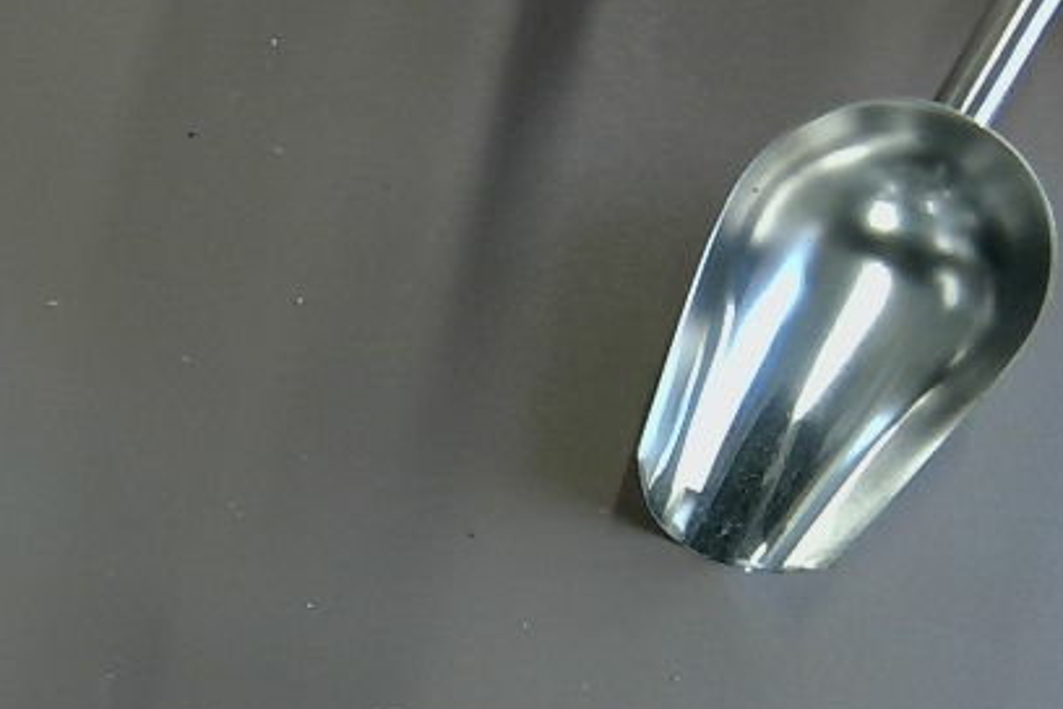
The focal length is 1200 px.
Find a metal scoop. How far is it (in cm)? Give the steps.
Pixel: (876, 269)
Edges: (809, 122), (1037, 313)
Size in the image = sqrt((1037 - 809)^2 + (313 - 122)^2) = 297 px
Actual size: about 9.0 cm
Depth = focal length * actual size / size in the image = 1200 * 9.0 / 297 = 36.4 cm
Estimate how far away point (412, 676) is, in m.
0.376
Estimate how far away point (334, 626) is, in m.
0.378
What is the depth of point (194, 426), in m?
0.385
